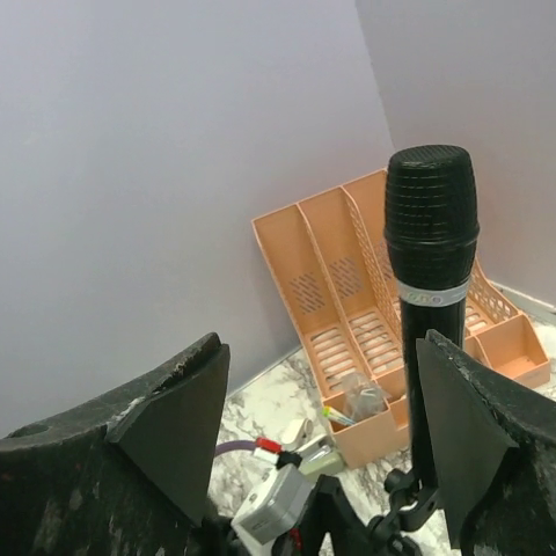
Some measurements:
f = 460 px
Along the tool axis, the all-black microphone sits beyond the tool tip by six centimetres.
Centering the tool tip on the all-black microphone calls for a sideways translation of five centimetres right.
